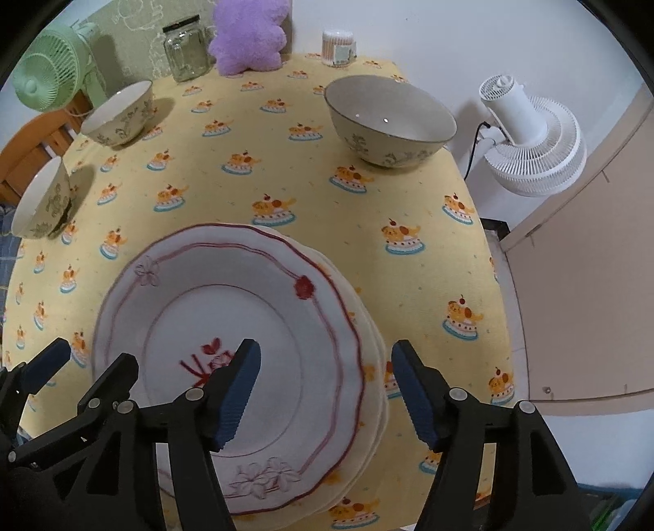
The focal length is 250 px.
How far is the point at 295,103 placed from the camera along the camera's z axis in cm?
28.3

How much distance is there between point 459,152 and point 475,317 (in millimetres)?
703

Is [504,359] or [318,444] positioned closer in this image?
[318,444]

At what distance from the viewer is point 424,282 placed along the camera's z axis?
7.97 inches

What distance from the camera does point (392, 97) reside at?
0.220 metres

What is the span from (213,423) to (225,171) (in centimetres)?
24.3

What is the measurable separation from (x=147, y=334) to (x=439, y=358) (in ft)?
0.733

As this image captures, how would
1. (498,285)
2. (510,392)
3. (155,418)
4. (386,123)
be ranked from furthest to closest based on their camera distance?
(386,123)
(498,285)
(510,392)
(155,418)

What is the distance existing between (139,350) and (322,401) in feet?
0.435

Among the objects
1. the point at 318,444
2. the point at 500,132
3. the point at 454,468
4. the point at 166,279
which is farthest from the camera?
the point at 500,132

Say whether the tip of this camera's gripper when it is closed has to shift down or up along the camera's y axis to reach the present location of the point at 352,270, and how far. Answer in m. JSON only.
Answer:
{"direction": "up", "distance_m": 0.045}

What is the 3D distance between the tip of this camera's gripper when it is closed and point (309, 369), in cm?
2.2

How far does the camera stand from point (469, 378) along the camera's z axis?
0.175m

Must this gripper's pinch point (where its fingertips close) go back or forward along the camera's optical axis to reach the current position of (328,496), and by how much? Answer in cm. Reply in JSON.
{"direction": "back", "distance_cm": 2.2}

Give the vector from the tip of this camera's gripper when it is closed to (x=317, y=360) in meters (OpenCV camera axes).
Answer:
(-0.005, 0.009, 0.007)

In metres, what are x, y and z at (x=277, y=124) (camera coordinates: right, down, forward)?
(-0.059, -0.192, 0.263)

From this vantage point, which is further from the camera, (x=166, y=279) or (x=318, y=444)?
(x=166, y=279)

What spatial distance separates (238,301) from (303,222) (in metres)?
0.094

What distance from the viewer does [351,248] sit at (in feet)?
0.685

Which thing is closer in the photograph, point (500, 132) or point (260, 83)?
point (260, 83)

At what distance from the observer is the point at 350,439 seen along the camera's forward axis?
112 millimetres

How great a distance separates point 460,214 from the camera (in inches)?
9.18

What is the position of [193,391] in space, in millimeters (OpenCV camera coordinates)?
(-46, 39, 74)

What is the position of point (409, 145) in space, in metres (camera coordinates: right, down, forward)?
(0.068, -0.108, 0.173)

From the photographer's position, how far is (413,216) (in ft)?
0.741

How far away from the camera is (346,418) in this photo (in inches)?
4.63

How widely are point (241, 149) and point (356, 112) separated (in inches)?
5.26
